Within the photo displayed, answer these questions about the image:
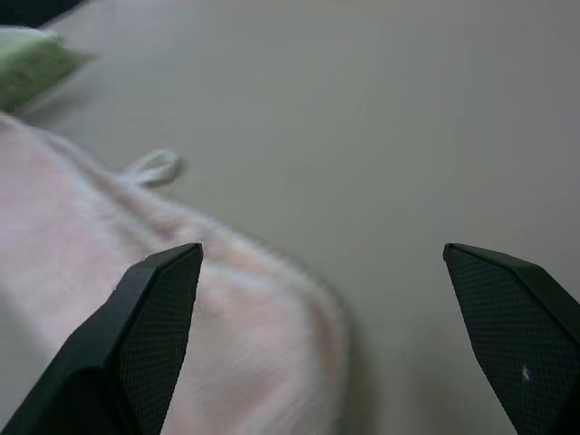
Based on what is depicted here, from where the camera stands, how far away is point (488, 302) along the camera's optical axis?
0.082 metres

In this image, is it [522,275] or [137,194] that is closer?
[522,275]

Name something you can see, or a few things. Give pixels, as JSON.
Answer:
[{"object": "towel", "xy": [117, 272]}]

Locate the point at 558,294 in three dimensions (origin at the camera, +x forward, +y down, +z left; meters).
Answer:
(0.067, 0.015, -0.052)

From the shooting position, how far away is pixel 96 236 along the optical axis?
24.5cm

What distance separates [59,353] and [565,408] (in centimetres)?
8.6

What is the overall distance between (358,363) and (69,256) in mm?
201

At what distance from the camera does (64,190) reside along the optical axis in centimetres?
28.9

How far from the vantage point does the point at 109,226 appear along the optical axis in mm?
250

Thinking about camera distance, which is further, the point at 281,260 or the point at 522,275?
the point at 281,260

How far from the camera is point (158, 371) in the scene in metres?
0.070

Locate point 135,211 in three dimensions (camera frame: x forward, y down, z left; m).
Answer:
(0.256, -0.004, 0.108)

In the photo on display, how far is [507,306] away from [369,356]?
0.271 ft

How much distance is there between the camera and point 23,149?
35.1 cm

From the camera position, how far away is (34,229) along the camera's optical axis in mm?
264

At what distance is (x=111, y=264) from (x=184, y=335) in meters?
0.163

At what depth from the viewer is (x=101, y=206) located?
10.50 inches
